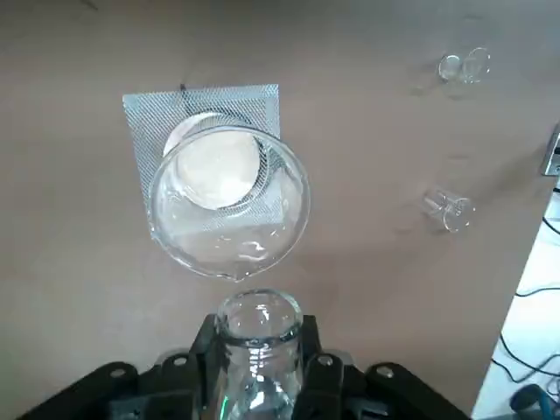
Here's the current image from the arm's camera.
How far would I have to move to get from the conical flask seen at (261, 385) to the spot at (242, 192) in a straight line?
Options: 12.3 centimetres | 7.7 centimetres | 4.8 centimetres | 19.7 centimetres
19.7 centimetres
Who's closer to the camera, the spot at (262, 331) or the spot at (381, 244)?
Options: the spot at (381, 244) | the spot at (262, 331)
the spot at (262, 331)
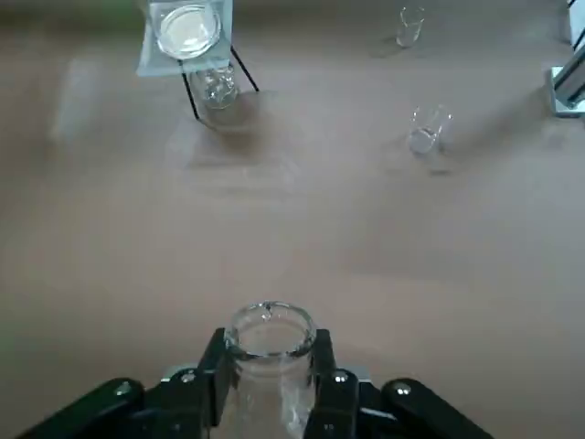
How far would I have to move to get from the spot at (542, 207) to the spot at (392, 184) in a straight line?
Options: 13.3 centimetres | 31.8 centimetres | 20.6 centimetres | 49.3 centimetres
20.6 centimetres
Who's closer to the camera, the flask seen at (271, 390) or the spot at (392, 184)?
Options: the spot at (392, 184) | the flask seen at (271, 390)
the flask seen at (271, 390)
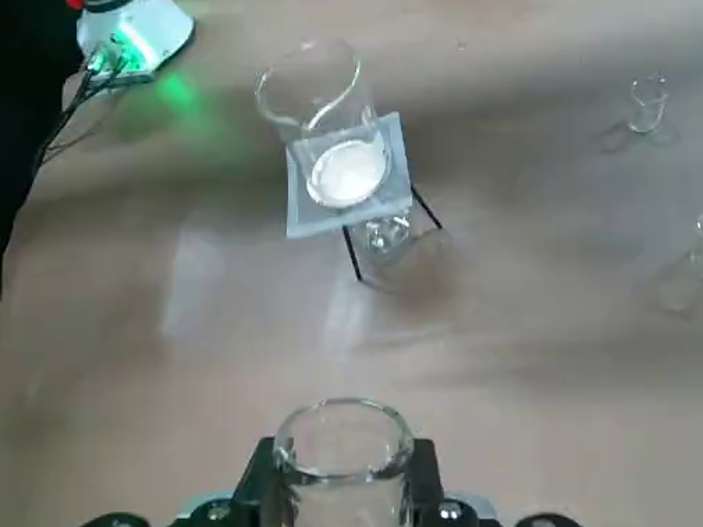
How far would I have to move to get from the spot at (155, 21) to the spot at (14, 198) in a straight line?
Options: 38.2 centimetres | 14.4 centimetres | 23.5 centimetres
38.2 centimetres
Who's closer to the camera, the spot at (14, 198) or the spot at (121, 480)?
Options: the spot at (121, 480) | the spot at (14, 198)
the spot at (121, 480)
